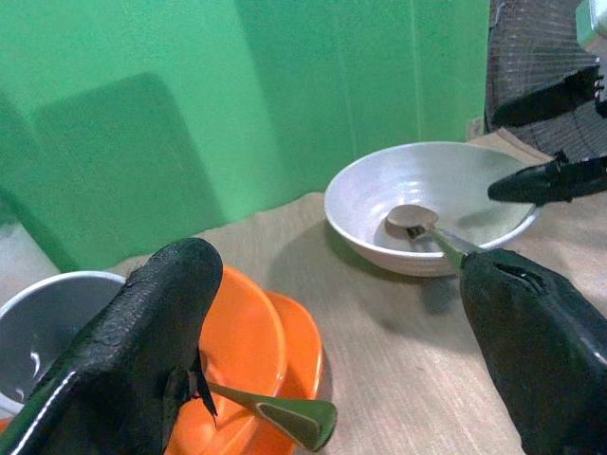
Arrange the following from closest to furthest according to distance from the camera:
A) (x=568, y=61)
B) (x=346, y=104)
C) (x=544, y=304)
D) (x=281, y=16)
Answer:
(x=544, y=304), (x=281, y=16), (x=346, y=104), (x=568, y=61)

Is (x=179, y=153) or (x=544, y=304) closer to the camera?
(x=544, y=304)

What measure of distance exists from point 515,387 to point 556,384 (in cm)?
1.2

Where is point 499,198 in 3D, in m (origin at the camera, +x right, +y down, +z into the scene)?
(0.126, -0.019, 0.252)

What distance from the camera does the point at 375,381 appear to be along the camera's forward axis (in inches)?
9.29

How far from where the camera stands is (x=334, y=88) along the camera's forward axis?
15.04 inches

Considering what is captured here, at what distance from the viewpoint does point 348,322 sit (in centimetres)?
27.8

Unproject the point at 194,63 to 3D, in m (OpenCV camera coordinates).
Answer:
(-0.099, -0.146, 0.342)

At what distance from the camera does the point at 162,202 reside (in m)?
0.397

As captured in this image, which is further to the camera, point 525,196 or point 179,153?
point 179,153

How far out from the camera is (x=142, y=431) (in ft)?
0.210

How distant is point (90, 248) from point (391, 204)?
31.0 cm

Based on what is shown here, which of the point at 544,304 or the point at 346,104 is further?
the point at 346,104

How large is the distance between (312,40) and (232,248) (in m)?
0.213

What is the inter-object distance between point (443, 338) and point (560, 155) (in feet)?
0.432

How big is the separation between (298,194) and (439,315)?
21.6 cm

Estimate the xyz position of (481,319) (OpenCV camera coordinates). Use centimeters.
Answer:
(3.9, 2.1, 8.6)

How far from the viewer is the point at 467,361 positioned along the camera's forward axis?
23.2 cm

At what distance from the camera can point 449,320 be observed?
0.260 metres

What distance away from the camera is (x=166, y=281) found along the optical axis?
0.073 meters

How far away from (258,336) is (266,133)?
0.230 metres

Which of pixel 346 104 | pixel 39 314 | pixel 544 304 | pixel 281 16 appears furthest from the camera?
pixel 346 104

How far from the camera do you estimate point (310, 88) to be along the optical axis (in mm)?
376
